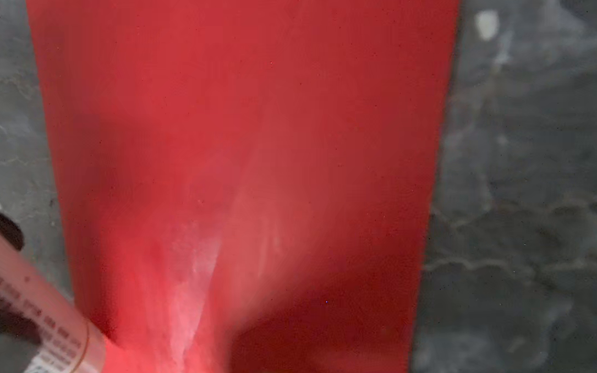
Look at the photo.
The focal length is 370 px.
**Question:** Report the depth value at the spot at pixel (345,306). Write numbers in words.
**Answer:** eighty-five millimetres

**Question:** From where this photo was taken, how far away is the spot at pixel (33,62)? Write numbers in words.
**Answer:** one hundred two millimetres

**Question:** How far away from the viewer does the spot at pixel (206,323) sit? Write numbers in words.
**Answer:** one hundred millimetres

**Question:** Camera-to-spot at pixel (6,290) range? Write numbers in words.
**Answer:** sixty-nine millimetres

**Question:** Can you see whether the spot at pixel (93,300) or the spot at pixel (190,247) is farther from the camera?
**Answer:** the spot at pixel (93,300)

**Question:** Estimate how far from the lens the spot at pixel (248,344) is. Write numbers in words.
**Answer:** ninety-seven millimetres

**Question:** Please estimate how far the spot at pixel (93,300) lies from the spot at pixel (6,290). Write numbers in words.
**Answer:** fifty-two millimetres

